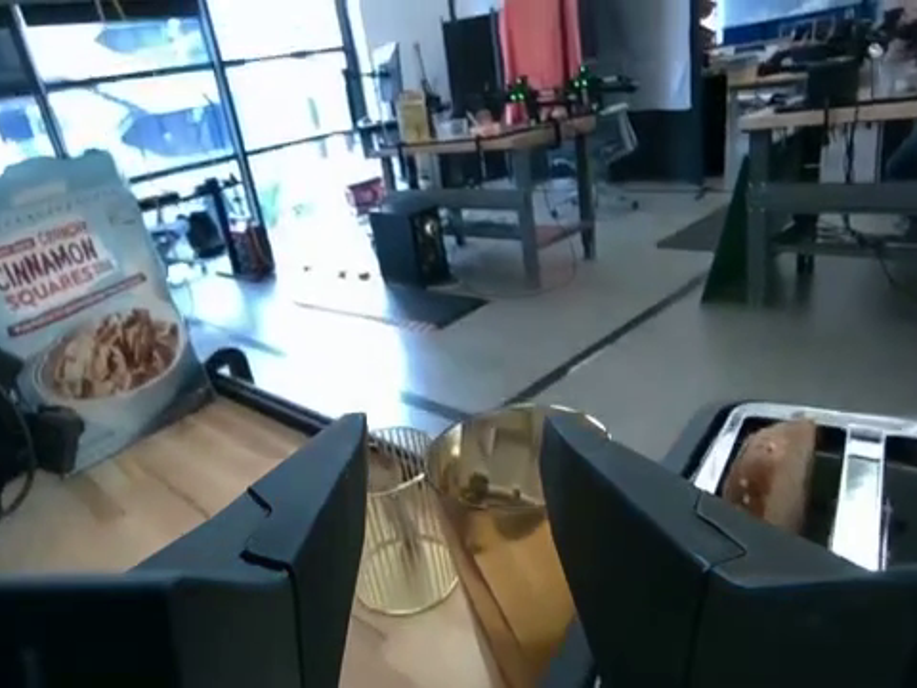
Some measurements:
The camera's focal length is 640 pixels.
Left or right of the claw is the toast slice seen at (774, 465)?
right
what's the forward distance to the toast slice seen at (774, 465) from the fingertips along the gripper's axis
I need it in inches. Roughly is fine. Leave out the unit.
3
